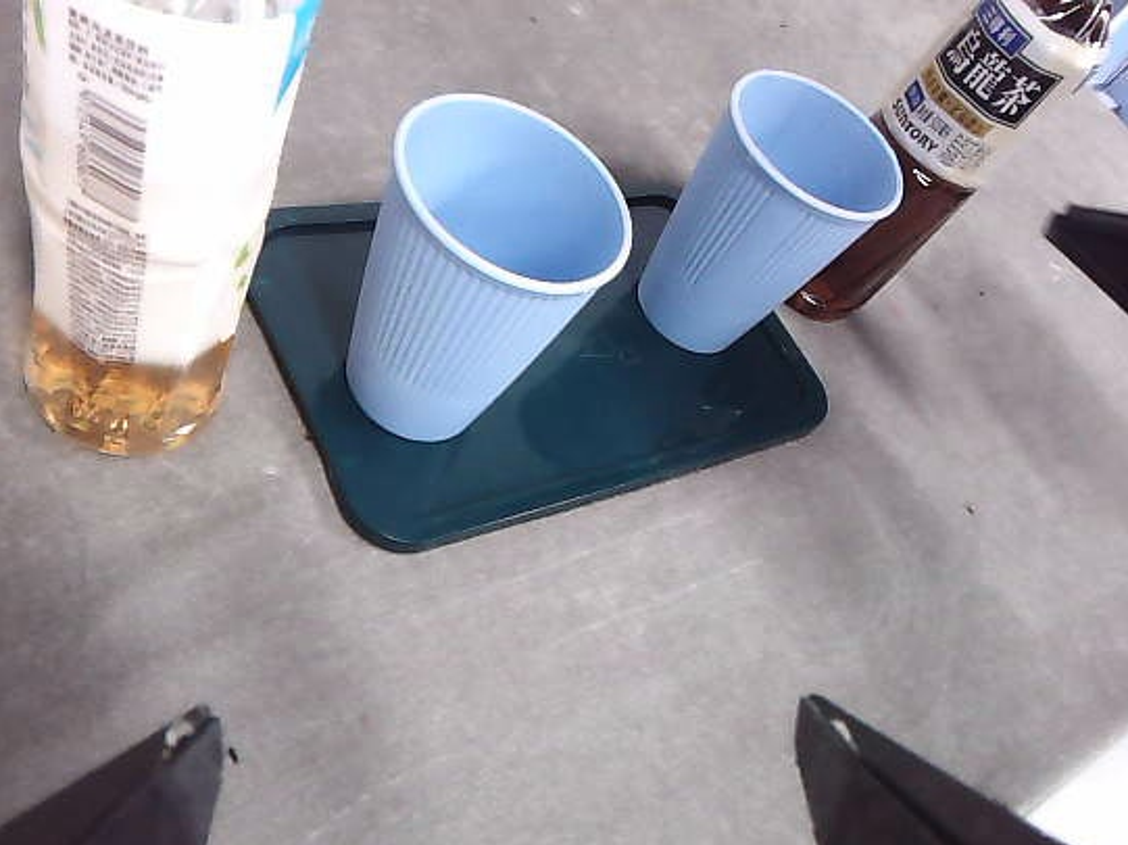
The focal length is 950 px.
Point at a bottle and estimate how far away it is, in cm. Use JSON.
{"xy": [1018, 53], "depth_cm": 38.6}
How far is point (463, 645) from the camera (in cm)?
34.6
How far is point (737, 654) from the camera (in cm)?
39.4
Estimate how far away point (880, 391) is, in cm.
52.2
